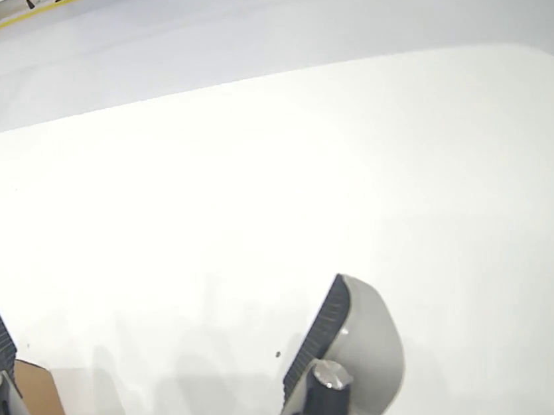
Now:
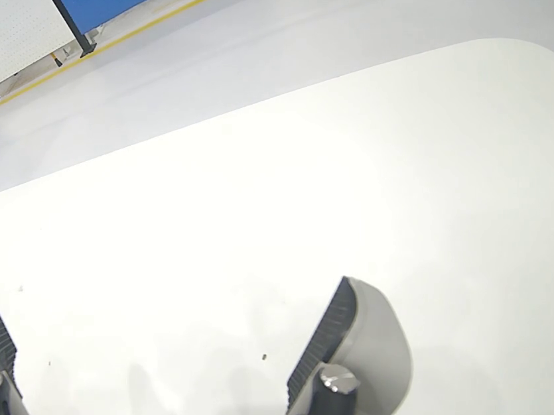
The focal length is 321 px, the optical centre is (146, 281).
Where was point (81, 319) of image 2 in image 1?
[60, 295]
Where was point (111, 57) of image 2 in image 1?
[89, 6]
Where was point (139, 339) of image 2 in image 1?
[126, 321]
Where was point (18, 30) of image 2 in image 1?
out of view
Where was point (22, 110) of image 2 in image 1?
out of view
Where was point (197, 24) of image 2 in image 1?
out of view
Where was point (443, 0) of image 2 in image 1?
out of view
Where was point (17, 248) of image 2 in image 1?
out of view
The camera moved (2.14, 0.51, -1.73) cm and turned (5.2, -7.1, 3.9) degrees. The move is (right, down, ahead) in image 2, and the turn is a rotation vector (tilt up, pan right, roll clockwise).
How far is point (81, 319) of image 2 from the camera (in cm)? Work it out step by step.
In image 1: (60, 295)
Lens distortion: small
Without the rotation = (60, 295) rotated by (-5.2, 7.1, -3.9) degrees = (103, 328)
Disparity in x = 103 - 81 = 22 px
Pixels from centre = 103 - 146 = -43 px
Depth = (focal length * move right - pixels from centre * move ahead) / disparity = (321 * 2.14 - (-43) * (-1.73)) / 22 = (686.94 - 74.39) / 22 = 612.55 / 22 = 27.8 cm
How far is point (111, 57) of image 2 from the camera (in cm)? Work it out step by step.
In image 1: (89, 6)
Lens distortion: too large to triangulate
Depth by eye ≈ 254.4 cm
